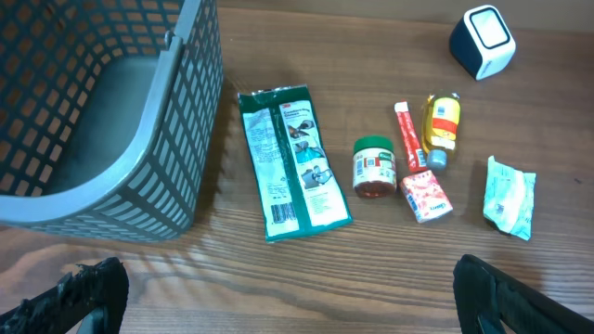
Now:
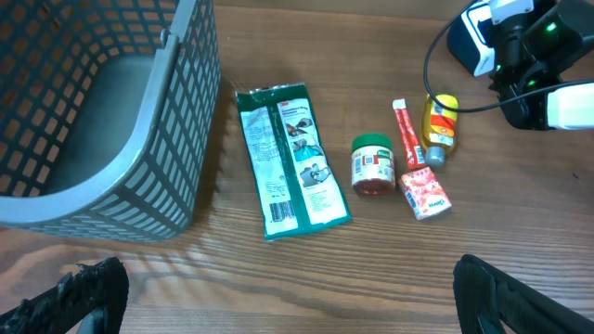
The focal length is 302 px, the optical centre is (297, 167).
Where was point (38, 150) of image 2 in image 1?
[41, 150]
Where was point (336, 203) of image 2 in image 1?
[337, 205]
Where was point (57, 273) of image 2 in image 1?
[58, 272]
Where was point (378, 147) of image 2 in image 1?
[379, 150]
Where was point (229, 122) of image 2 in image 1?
[231, 124]
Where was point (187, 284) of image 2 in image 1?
[188, 285]
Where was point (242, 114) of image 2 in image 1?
[244, 116]
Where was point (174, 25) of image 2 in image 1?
[178, 27]
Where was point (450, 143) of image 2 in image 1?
[452, 146]
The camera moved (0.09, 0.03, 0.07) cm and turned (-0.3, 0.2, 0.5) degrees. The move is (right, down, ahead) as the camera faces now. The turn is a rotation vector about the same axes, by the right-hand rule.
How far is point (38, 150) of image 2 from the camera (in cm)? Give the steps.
In image 1: (41, 150)
Lens distortion: small
Without the rotation = (41, 150) rotated by (0.3, -0.2, -0.5) degrees = (39, 151)
Shift in x = 39 - 38 = 1 px, too small to triangulate
Estimated depth ~ 45.4 cm
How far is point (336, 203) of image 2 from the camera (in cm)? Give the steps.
In image 1: (337, 205)
Lens distortion: small
Without the rotation = (337, 205) rotated by (0.3, -0.2, -0.5) degrees = (336, 203)
Shift in x = 336 - 336 = 0 px, too small to triangulate
Estimated depth ~ 48.1 cm
